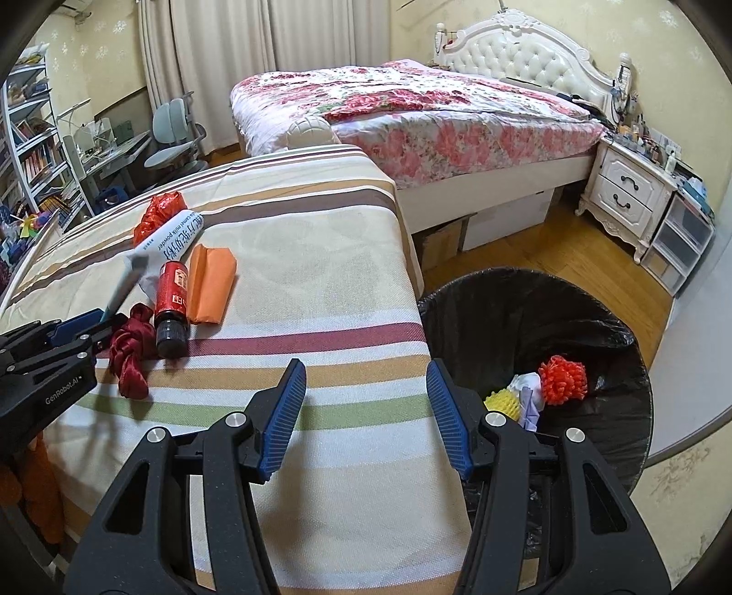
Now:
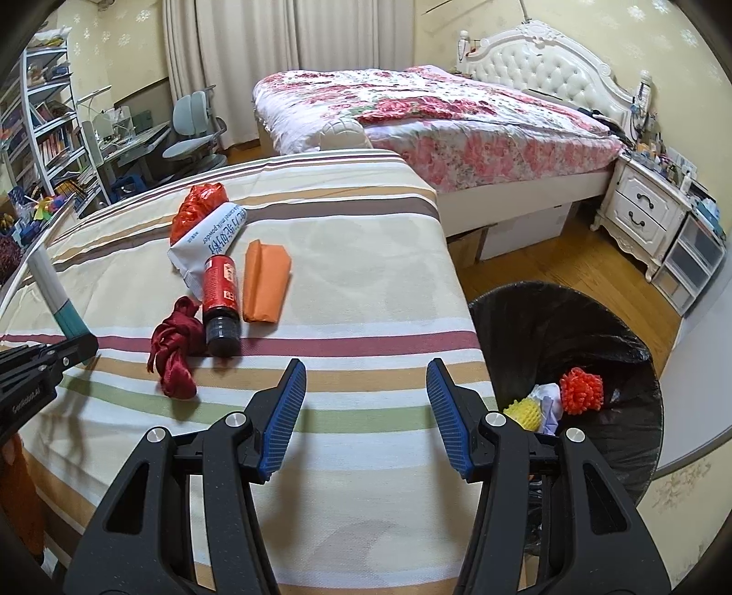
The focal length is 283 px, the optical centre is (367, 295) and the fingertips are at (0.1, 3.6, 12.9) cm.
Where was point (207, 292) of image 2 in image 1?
[158, 297]
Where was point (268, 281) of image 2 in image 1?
[212, 283]
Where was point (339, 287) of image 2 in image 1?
[282, 285]
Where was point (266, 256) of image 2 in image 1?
[211, 259]
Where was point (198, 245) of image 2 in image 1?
[154, 251]
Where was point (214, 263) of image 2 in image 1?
[167, 269]
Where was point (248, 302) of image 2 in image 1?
[190, 304]
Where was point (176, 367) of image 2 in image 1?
[129, 370]
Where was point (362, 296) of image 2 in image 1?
[302, 293]
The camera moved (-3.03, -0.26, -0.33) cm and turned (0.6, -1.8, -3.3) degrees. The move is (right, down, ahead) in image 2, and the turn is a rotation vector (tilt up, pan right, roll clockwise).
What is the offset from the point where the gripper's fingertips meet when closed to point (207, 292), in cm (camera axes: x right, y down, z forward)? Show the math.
Match in image 1: (158, 297)
Lens distortion: too large to triangulate
Depth ~ 14.9 cm
Right of the camera ~ -9.5 cm
Down from the camera ~ -0.2 cm
Offset = (right, down, depth) - fingertips = (-9.5, -0.2, 14.9) - (0.1, 3.6, 12.9) = (-9.6, -3.8, 2.0) cm
Would the fingertips close on that exact spot? no
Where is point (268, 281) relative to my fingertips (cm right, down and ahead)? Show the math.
Match in image 1: (212, 283)
Lens distortion: too large to triangulate
Depth ~ 15.9 cm
Right of the camera ~ -5.8 cm
Down from the camera ~ -0.8 cm
Offset = (right, down, depth) - fingertips = (-5.8, -0.8, 15.9) - (0.1, 3.6, 12.9) = (-5.9, -4.4, 3.0) cm
Would the fingertips close on that exact spot? no
